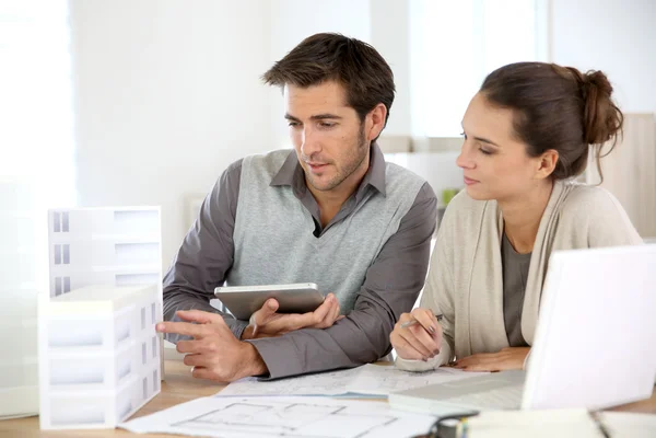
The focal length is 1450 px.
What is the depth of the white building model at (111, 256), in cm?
216.1
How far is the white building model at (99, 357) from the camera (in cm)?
198.6
